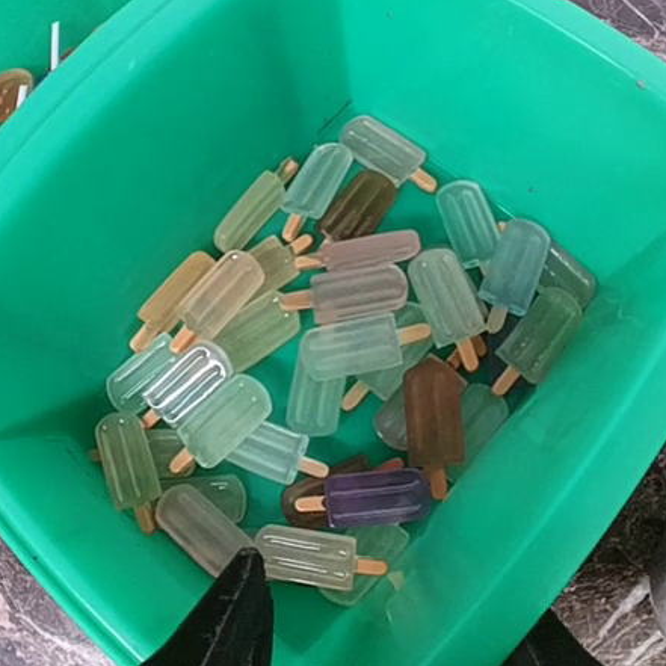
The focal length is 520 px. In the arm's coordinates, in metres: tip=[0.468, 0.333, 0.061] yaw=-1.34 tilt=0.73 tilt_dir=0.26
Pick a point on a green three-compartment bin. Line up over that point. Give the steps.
Green three-compartment bin: pixel (228, 59)
Spot straight below the gripper: (375, 544)
Error right in the image ~ -0.030 m
Error up in the image ~ 0.108 m
Image right, in the arm's axes = (cos(yaw), sin(yaw)) = (cos(-1.34), sin(-1.34)) = (0.229, -0.973)
Image up, in the arm's axes = (-sin(yaw), cos(yaw)) = (0.973, 0.229)
Move = error right * image right + error up * image up = -0.030 * (0.229, -0.973) + 0.108 * (0.973, 0.229) = (0.098, 0.054) m
New position = tip + move = (0.468, 0.333) + (0.098, 0.054) = (0.566, 0.387) m
Distance to move = sqrt(0.098**2 + 0.054**2) = 0.112 m
Lined up before moving (within 0.02 m)? 0.112 >= 0.02, so no
